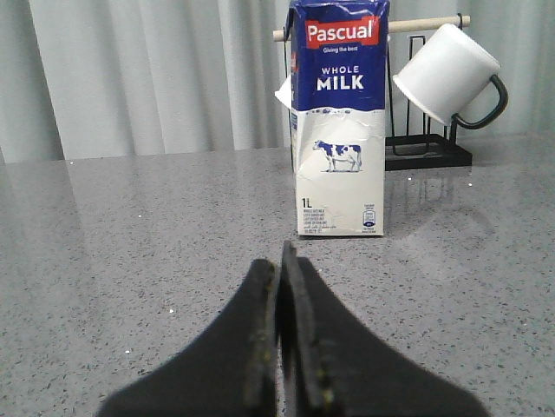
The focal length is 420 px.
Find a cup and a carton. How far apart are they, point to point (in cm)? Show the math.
Cup: pixel (452, 69), depth ≈ 47.5 cm
Carton: pixel (340, 35), depth ≈ 31.6 cm
Gap in the image plane ≈ 14.8 cm
Depth gap = 47.5 - 31.6 = 15.9 cm
Total distance = sqrt(gap in the image plane^2 + depth gap^2) = sqrt(14.8^2 + 15.9^2) = 21.7 cm
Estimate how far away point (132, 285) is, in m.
0.325
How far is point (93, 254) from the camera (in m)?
0.380
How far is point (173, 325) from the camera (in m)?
0.274
